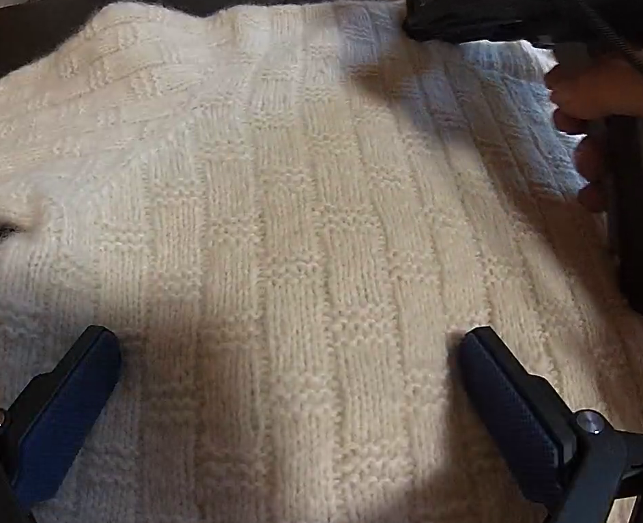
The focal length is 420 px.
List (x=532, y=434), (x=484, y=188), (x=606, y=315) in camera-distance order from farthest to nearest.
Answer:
(x=484, y=188), (x=606, y=315), (x=532, y=434)

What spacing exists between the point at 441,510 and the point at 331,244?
3.09 inches

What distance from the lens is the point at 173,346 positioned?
10.0cm

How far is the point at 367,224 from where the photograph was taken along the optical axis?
127 mm

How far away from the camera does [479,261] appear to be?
0.124 meters

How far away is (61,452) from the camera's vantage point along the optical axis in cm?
7.0

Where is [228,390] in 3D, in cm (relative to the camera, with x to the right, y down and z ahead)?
(-2.2, 3.2, 9.6)

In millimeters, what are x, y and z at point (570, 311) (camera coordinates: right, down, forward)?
(80, 18, 117)

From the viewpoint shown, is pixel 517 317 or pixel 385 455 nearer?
pixel 385 455

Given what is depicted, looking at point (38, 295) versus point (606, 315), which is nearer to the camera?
point (38, 295)

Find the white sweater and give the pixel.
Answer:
(265,195)

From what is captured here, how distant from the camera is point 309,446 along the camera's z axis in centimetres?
9.0

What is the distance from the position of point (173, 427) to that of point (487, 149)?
0.485ft

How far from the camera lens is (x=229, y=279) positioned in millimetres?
112

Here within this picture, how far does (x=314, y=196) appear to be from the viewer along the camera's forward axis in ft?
0.428

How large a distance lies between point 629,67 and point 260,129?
0.448ft

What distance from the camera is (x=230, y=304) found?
10.8cm

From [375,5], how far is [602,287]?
0.619ft
